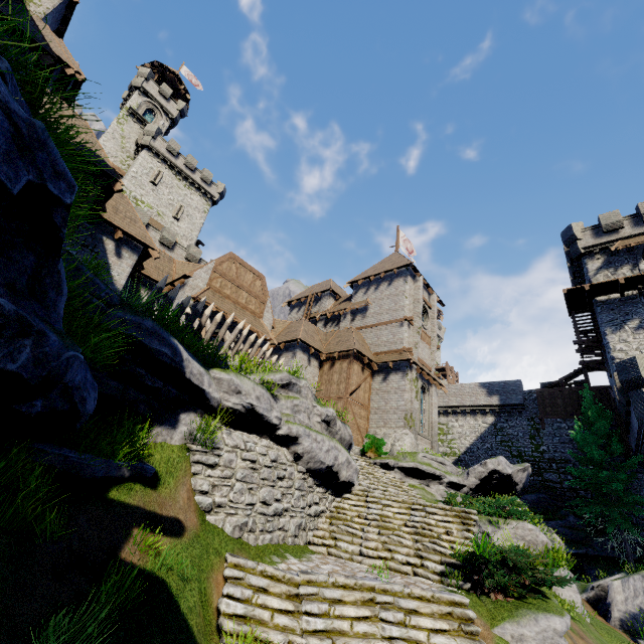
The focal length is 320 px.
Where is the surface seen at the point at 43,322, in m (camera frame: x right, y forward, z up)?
(-2.75, 3.19, 0.00)

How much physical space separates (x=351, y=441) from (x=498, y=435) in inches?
1005

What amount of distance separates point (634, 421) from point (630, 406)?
1.01 metres

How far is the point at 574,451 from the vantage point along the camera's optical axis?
29000mm

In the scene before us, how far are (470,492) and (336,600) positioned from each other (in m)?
18.4

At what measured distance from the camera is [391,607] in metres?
7.16

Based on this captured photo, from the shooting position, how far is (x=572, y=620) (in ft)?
37.5

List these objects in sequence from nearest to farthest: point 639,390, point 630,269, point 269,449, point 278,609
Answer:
point 278,609
point 269,449
point 639,390
point 630,269

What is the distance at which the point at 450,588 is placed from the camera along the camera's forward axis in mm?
8516

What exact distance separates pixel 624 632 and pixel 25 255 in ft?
80.6

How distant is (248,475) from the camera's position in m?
8.70

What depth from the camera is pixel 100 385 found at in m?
5.99

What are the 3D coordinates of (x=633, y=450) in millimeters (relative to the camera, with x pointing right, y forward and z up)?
(25238, 26094, -10397)

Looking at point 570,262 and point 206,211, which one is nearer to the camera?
point 570,262

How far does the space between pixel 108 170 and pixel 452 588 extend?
18099 mm

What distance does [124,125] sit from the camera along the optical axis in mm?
40312

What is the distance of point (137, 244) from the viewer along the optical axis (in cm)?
1634

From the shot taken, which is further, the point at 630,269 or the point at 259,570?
the point at 630,269

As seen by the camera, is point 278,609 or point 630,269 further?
point 630,269

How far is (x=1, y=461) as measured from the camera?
4066 mm

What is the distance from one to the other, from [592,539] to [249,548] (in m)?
27.8

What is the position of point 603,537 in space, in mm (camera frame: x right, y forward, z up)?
(20185, 23109, -15491)

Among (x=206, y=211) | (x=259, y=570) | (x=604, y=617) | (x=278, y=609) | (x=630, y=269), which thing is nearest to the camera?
(x=278, y=609)
